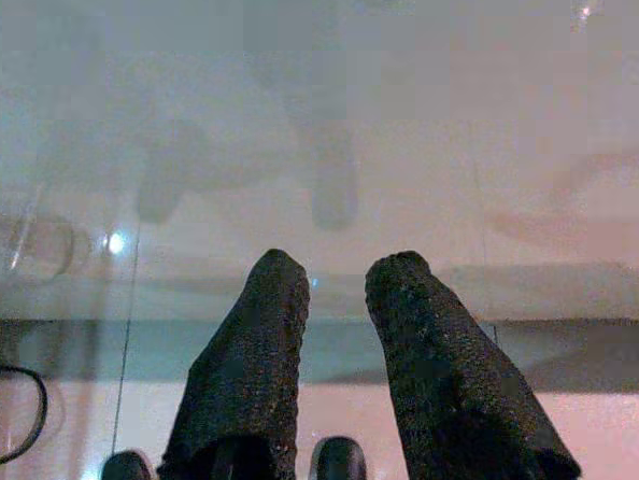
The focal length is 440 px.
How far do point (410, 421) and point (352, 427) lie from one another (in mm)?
599

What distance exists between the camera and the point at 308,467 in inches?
24.20

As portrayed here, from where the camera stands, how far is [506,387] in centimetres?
6.3

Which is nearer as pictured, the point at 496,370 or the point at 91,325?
the point at 496,370

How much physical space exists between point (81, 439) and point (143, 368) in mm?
137

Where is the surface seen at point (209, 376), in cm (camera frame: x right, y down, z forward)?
(-1.7, 2.1, 6.4)

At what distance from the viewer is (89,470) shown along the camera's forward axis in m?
0.635

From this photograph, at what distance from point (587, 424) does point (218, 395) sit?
726 mm

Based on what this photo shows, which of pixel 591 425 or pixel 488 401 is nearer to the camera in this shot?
pixel 488 401

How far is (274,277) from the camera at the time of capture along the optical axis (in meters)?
0.086

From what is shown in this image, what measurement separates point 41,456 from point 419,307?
2.570 ft

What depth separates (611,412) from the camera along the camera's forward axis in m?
0.619

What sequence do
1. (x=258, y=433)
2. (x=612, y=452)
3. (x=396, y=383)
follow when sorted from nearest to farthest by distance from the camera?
(x=258, y=433) → (x=396, y=383) → (x=612, y=452)

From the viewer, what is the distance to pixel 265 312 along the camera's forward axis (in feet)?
0.246

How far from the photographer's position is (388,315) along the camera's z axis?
8.9cm

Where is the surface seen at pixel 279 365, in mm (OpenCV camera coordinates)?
(-6, 20, 67)

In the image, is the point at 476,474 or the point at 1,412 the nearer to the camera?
the point at 476,474

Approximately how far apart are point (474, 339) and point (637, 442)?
0.734 m

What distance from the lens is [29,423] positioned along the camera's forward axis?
647mm

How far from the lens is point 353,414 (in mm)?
624

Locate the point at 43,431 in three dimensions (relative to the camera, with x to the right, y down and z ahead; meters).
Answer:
(-0.426, 0.295, 0.648)

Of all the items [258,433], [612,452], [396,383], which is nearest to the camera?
[258,433]

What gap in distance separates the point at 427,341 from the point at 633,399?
0.734 meters
